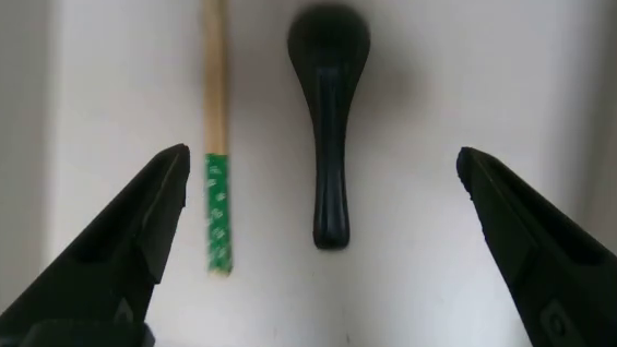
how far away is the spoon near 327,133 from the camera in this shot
Roughly 8.4 inches

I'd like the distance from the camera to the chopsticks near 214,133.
Roughly 9.0 inches

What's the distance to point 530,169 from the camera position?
Roughly 8.4 inches

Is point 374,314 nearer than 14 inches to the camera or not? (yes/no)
Yes

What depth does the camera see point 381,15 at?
Roughly 8.2 inches

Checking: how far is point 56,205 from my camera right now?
Roughly 9.0 inches

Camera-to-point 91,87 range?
Roughly 8.9 inches

